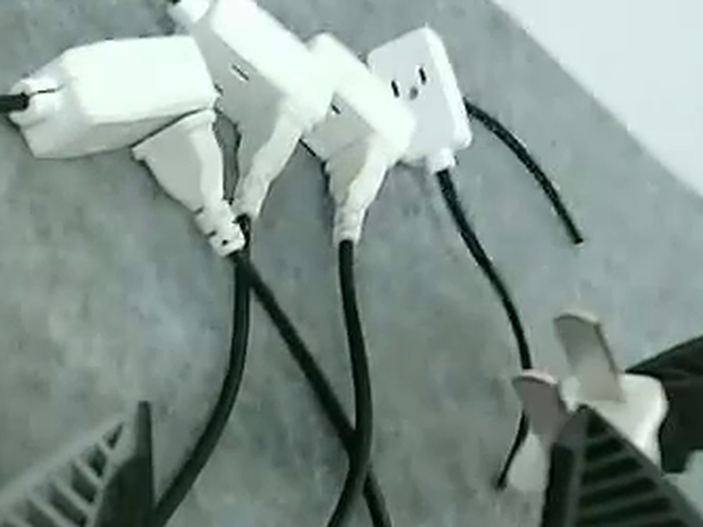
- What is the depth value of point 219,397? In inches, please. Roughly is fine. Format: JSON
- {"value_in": 10}
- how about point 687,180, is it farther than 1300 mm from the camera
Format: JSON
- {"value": false}
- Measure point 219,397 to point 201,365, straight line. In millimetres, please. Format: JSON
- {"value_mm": 10}
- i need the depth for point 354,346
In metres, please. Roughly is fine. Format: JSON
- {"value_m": 0.30}
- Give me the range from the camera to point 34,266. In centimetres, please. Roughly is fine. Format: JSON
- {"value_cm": 22}
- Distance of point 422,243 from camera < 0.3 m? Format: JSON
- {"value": false}
